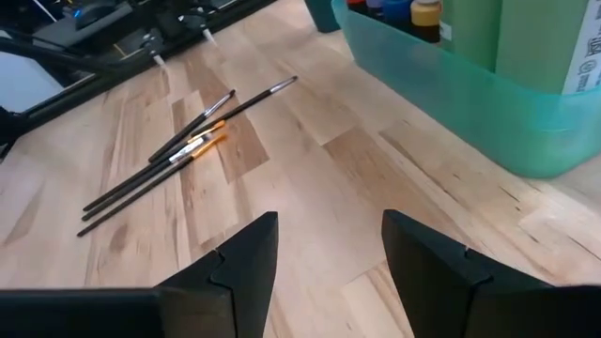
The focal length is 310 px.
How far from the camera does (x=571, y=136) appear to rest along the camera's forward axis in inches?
5.88

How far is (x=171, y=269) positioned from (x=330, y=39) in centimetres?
33.5

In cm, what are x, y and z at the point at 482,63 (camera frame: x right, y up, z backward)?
(10.3, 6.2, -17.6)

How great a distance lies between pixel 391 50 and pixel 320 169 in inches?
4.36

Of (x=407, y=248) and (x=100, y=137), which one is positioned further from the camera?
(x=100, y=137)

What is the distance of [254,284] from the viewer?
73 millimetres

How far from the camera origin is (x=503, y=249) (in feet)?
0.520

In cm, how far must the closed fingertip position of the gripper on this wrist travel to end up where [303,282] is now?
9.1

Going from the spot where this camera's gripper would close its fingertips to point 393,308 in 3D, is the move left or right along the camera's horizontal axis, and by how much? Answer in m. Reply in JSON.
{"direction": "right", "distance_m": 0.035}

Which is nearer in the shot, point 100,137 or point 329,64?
point 329,64

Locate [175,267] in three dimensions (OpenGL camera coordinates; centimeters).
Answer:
(-9.8, -7.3, -22.6)

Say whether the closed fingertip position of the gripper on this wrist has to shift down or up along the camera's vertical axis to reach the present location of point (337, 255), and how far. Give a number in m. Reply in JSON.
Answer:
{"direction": "down", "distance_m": 0.035}

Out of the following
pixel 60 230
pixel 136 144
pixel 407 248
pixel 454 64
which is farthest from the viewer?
pixel 136 144

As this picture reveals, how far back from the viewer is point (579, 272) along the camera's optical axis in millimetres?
141

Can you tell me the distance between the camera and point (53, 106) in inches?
23.14

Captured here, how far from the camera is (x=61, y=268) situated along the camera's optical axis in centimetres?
26.9

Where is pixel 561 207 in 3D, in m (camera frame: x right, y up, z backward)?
(0.138, -0.020, -0.163)

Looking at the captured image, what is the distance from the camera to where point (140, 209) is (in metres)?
0.290

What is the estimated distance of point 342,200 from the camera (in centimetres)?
21.6

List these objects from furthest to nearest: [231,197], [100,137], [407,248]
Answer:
[100,137] → [231,197] → [407,248]

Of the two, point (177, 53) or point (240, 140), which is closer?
point (240, 140)

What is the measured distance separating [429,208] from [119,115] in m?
0.488

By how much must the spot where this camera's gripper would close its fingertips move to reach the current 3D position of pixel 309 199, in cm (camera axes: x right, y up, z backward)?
(-0.8, -0.4, -11.9)

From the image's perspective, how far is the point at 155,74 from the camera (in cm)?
56.1

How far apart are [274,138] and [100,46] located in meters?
0.848

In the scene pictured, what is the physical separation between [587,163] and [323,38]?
13.10 inches

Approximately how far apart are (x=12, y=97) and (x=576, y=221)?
9.035 feet
